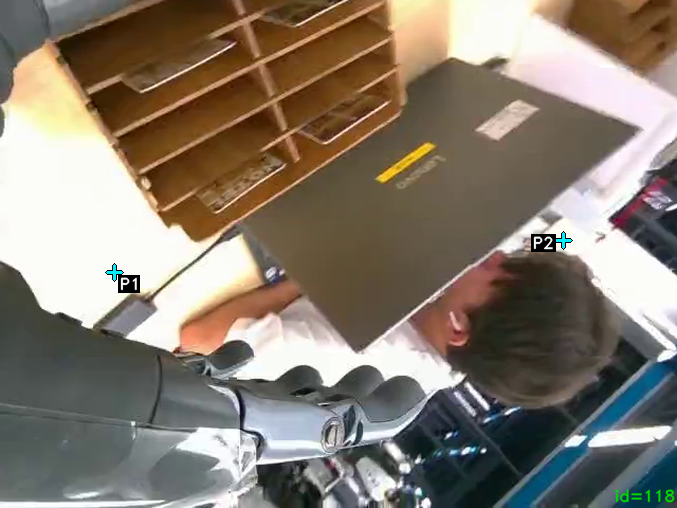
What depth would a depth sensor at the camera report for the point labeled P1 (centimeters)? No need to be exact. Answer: 49 centimetres
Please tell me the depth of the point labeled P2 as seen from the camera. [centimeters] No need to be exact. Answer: 295 centimetres
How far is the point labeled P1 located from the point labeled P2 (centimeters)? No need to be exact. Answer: 296 centimetres
